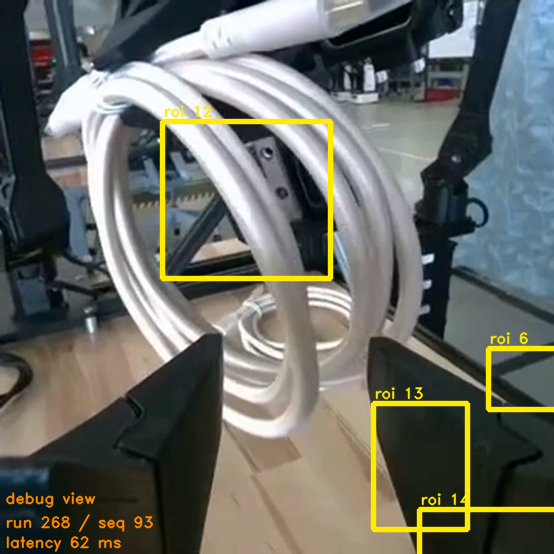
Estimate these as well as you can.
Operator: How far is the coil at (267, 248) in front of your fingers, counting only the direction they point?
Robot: approximately 0.9 in
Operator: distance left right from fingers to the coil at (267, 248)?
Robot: 0.3 in to the left
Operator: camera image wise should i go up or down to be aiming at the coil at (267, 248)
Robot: up
